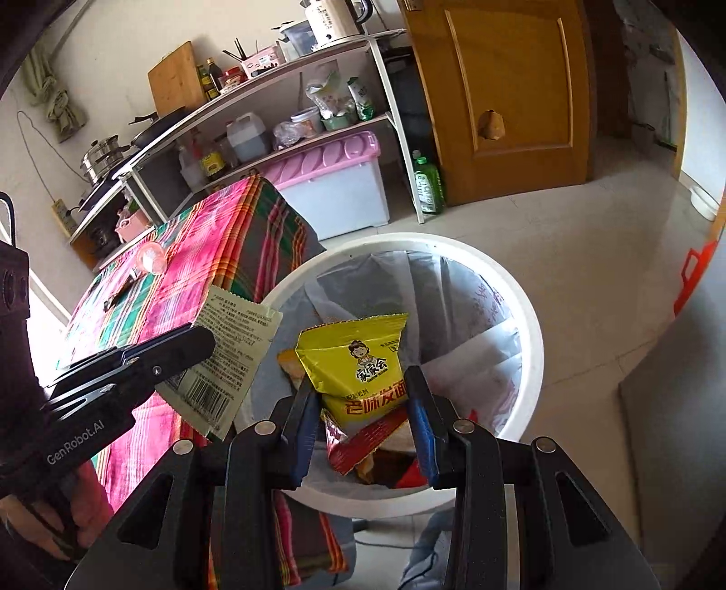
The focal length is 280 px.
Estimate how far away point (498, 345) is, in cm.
20.2
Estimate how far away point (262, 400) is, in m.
0.21
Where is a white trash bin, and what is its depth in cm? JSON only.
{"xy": [459, 297], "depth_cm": 26.2}
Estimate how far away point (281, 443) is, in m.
0.07
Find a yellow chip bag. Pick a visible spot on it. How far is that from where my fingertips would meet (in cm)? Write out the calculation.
Where the fingertips would meet: at (363, 382), depth ≈ 12.9 cm
Yellow chip bag: at (351, 363), depth ≈ 10.2 cm
Forward = object depth − fingertip depth = 10.2 − 12.9 = -2.7 cm
Right of the fingertips ≈ -0.5 cm
Down from the fingertips ≈ -1.5 cm
Distance = √(forward² + right² + down²) = √((-2.7)² + (-0.5)² + (-1.5)²) = 3.1 cm
